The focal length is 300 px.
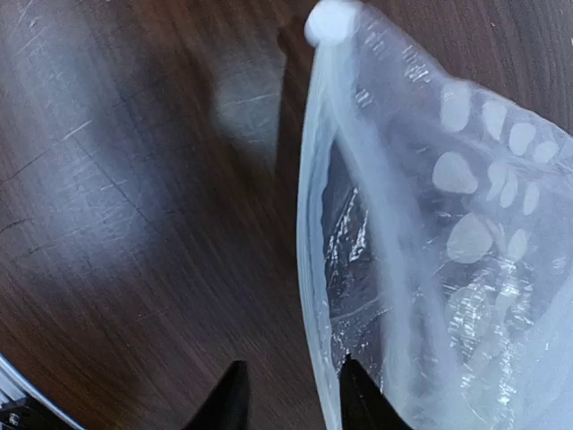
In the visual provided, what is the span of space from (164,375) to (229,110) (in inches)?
6.55

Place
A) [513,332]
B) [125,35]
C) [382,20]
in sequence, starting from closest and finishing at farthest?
[125,35] → [382,20] → [513,332]

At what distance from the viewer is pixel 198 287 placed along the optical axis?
0.153m

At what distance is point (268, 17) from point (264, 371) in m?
0.206

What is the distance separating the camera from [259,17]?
11.7 cm

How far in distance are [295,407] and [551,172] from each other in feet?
0.944

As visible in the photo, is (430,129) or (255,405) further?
(255,405)

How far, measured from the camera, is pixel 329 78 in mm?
133

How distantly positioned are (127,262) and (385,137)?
14.7 centimetres

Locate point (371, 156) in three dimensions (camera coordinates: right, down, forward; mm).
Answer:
(41, -29, 150)

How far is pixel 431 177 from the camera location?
16.3cm

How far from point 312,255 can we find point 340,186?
0.132ft

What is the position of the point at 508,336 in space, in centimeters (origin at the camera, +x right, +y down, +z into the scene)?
(21.8, 12.3, 23.2)

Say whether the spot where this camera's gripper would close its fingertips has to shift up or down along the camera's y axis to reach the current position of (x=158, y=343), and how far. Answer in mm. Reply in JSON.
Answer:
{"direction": "down", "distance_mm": 23}

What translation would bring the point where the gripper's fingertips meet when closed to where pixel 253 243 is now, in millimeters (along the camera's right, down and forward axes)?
(-20, -39, 60)

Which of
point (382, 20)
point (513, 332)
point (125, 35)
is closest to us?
point (125, 35)

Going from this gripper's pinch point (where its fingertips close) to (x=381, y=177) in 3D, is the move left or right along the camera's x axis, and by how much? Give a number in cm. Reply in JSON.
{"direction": "right", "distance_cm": 4.6}

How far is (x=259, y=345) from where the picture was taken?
0.176 m

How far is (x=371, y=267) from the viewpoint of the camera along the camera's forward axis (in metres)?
0.172

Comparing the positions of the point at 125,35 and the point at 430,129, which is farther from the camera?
the point at 430,129

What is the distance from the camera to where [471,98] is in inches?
6.08

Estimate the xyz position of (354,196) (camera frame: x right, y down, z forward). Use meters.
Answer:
(0.033, -0.009, 0.155)

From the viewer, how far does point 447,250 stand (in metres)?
0.182

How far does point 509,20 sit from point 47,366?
40.4 cm

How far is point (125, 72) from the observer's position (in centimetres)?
11.0

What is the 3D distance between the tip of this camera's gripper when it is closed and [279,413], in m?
0.156

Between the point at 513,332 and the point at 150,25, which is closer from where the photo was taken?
the point at 150,25
